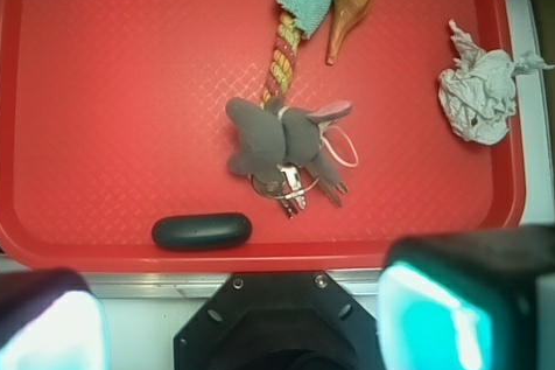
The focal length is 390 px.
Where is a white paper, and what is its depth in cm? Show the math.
Location: (482, 90)
Opposite edges: (464, 140), (500, 49)
Size in the image = sqrt((500 - 464)^2 + (140 - 49)^2) = 98 px
True size ≈ 7.3 cm
Depth = focal length * true size / size in the image = 390 * 7.3 / 98 = 29.1 cm
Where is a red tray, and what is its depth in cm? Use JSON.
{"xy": [113, 106], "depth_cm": 30.2}
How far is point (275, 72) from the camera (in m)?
0.290
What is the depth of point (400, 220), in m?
0.297
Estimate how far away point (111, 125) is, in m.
0.300
